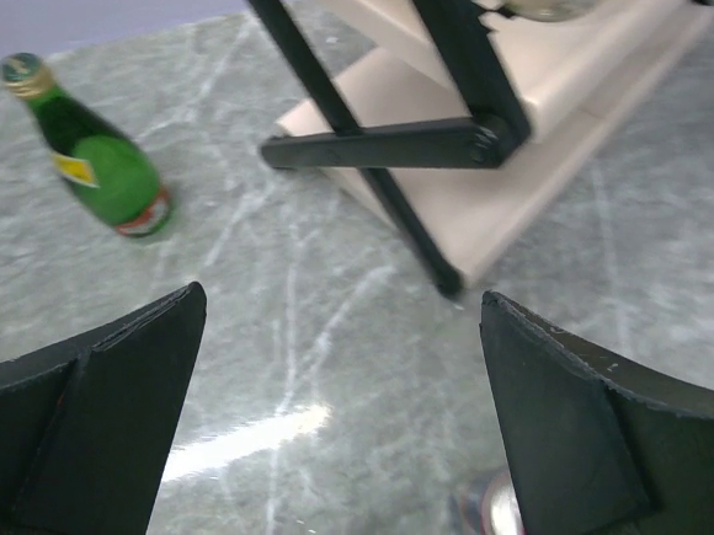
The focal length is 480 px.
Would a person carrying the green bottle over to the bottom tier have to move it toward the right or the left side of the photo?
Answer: Right.
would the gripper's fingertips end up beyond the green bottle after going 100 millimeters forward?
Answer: No.
